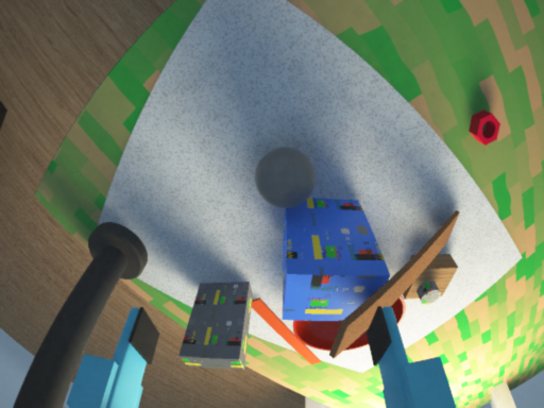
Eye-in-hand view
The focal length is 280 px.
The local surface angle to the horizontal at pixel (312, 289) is 0 deg.
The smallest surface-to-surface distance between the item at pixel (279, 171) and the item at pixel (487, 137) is 18.3 cm.
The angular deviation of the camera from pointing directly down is 31 deg.
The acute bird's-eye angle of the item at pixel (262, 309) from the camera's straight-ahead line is 33 deg.
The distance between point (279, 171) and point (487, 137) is 23.4 cm.
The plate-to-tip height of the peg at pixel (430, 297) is 1.8 cm.
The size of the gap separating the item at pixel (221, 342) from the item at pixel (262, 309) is 1.1 cm.
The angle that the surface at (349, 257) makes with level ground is 90 deg.
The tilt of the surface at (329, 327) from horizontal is 42 deg.
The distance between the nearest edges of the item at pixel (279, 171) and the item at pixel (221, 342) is 14.5 cm.
